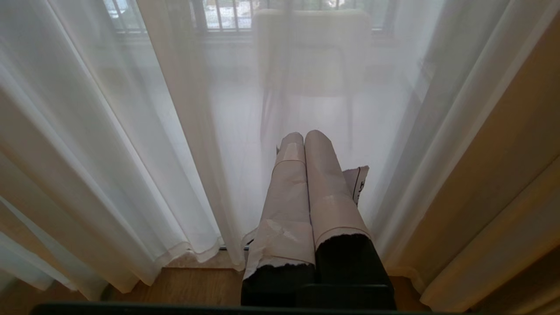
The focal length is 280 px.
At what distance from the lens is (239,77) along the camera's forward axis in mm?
620

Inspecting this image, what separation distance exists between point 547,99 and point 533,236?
15.09 inches

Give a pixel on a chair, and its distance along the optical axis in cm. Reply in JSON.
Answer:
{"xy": [313, 48], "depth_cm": 60.9}

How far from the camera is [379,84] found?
684 millimetres

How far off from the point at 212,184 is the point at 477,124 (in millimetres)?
616

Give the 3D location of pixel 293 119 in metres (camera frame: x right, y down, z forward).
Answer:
(0.038, -0.109, 0.741)

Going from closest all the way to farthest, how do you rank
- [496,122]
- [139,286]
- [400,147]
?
[496,122]
[400,147]
[139,286]

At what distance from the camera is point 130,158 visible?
0.788 meters

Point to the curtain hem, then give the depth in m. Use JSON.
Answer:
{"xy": [192, 251], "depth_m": 1.208}

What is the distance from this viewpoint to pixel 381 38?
0.598 meters

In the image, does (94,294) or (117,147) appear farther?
(94,294)

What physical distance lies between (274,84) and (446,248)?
79.2 cm

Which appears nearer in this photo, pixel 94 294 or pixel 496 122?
pixel 496 122

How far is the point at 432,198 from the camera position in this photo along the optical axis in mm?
745

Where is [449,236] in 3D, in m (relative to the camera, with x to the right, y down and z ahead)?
(0.554, 0.247, 0.907)

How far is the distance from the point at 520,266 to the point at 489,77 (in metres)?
0.591

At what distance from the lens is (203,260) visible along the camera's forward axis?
3.967 feet

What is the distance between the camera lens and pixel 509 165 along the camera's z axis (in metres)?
0.659

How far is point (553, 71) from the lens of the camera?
1.602ft
